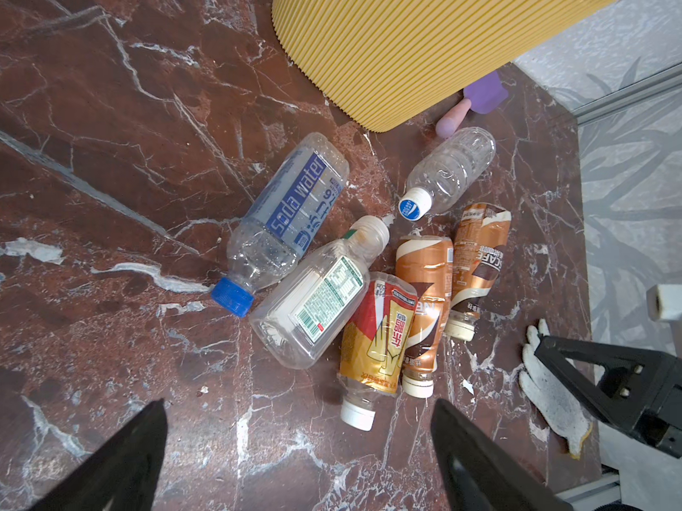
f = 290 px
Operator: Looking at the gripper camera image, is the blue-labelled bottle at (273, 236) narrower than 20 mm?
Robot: No.
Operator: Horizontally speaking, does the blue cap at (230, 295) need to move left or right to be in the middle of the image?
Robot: Right.
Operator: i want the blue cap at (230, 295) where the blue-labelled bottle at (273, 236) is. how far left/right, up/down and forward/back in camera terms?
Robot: 33 mm right; 42 mm up; 4 mm forward.
